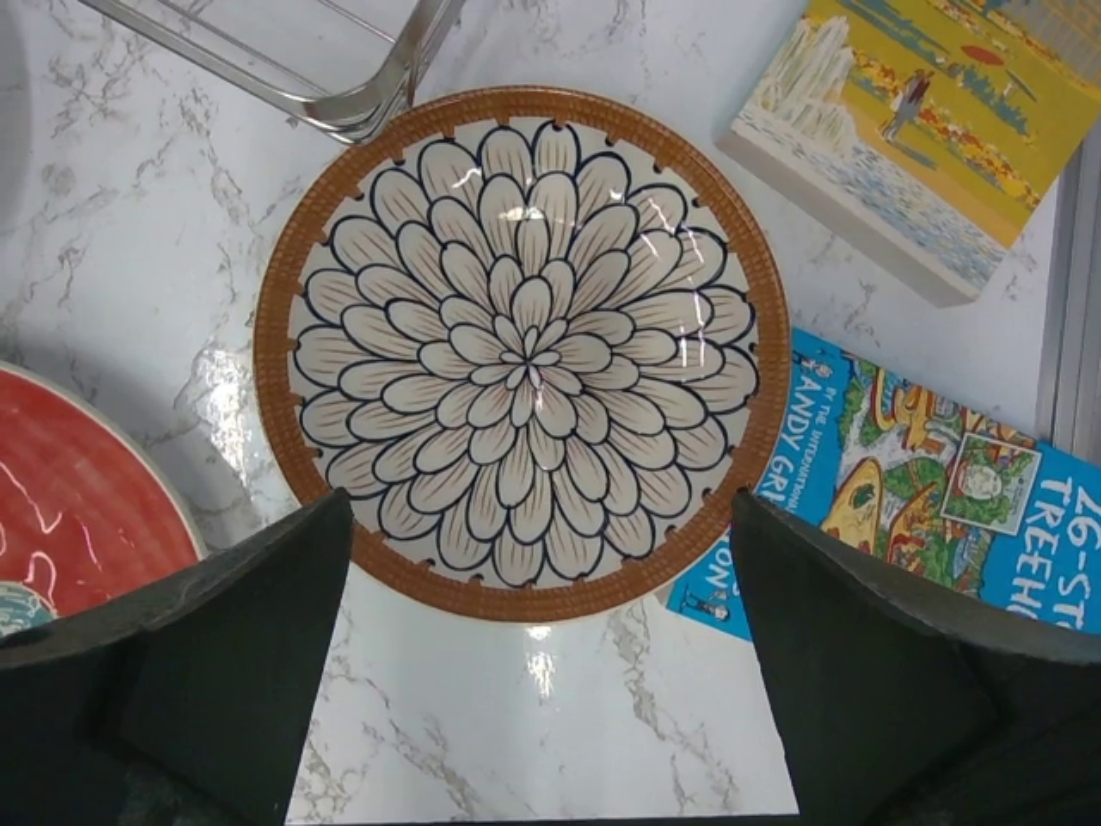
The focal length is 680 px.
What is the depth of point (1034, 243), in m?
0.307
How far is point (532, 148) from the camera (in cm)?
25.9
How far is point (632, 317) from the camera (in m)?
0.282
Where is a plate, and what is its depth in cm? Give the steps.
Pixel: (522, 319)
Edges: (255, 354), (788, 354)
Span in the image = 788 − 255 = 533 px
Physical span ≈ 20.4 cm
Distance = focal length × physical span / span in the image = 680 × 20.4 / 533 = 26.0 cm
